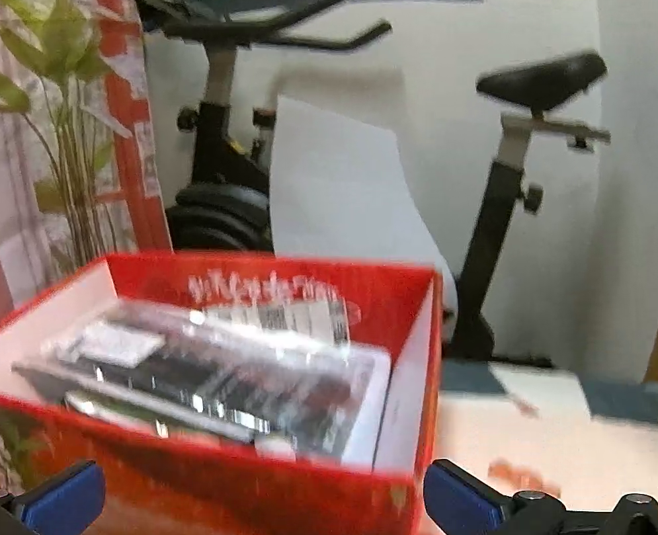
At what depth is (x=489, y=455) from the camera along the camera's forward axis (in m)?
0.358

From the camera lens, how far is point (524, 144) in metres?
0.823

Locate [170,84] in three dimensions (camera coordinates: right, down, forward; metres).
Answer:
(-0.364, -0.454, 1.096)

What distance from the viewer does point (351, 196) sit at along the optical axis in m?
1.023

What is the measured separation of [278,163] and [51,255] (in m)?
0.468

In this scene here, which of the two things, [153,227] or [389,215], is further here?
[389,215]

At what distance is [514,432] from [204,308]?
293mm

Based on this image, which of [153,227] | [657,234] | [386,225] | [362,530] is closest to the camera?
[362,530]

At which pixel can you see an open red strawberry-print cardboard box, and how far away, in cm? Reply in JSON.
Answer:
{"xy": [221, 499], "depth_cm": 19.7}

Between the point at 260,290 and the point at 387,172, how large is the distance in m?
0.746

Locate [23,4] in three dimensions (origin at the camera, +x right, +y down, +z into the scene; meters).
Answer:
(-0.432, -0.424, 0.566)

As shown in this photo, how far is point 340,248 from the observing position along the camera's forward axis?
95.6 cm

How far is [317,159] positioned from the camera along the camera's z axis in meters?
1.010

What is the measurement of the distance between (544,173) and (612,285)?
0.326 meters

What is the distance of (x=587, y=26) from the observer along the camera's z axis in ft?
3.068

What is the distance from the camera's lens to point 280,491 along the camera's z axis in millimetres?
186

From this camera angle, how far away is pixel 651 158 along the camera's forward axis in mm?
683

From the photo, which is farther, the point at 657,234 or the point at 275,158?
the point at 275,158
